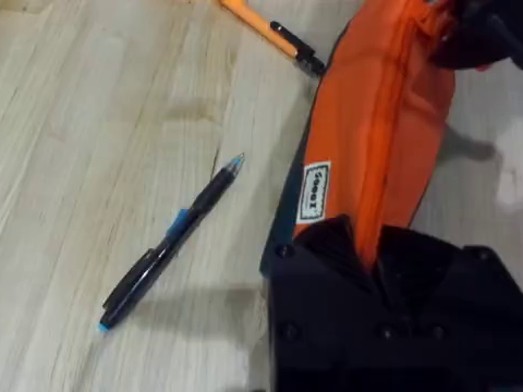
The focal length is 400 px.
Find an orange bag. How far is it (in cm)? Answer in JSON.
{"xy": [380, 109], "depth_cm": 20.1}
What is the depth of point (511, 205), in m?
0.271
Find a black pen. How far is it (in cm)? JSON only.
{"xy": [129, 292], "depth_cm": 25.0}
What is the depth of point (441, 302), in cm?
11.8
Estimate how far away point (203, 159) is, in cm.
29.0
